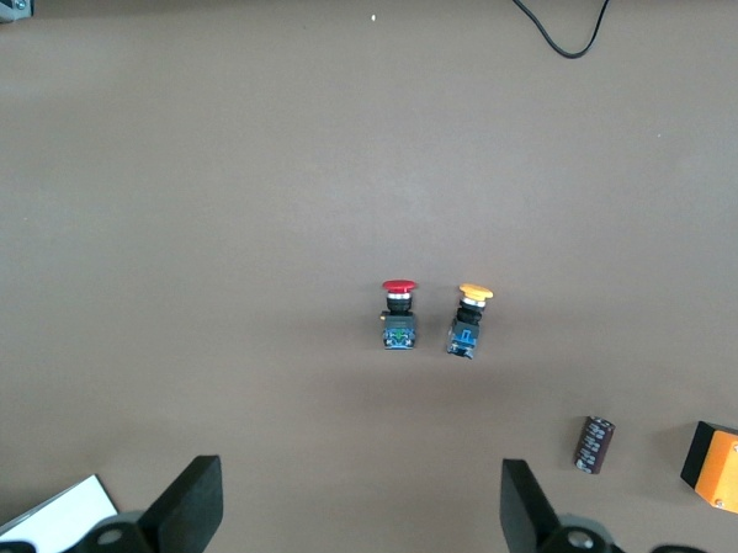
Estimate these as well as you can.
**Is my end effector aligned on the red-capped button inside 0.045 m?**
Yes

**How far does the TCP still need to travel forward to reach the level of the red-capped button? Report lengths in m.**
0.389 m in the pointing direction.

